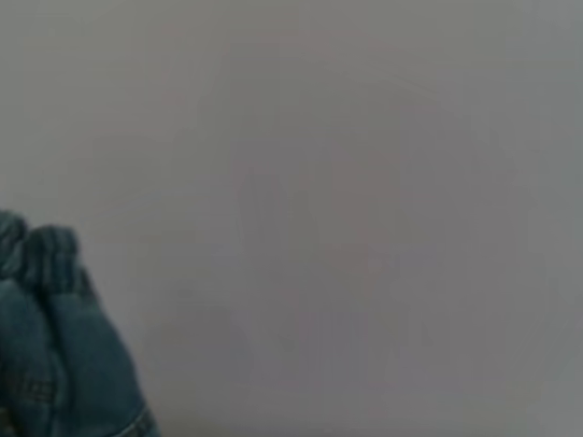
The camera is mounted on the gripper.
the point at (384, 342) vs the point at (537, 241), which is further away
That's the point at (384, 342).
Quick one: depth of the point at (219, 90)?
It's about 39.1 cm away.
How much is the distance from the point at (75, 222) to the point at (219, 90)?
Around 15.6 cm, point to point.
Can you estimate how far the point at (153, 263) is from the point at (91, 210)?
Looks like 5.7 cm.
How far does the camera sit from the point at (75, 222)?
The camera is 46.8 cm from the point at (75, 222).
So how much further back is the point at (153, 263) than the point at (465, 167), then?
Roughly 10.6 cm.
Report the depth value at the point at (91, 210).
Approximately 45.9 cm.
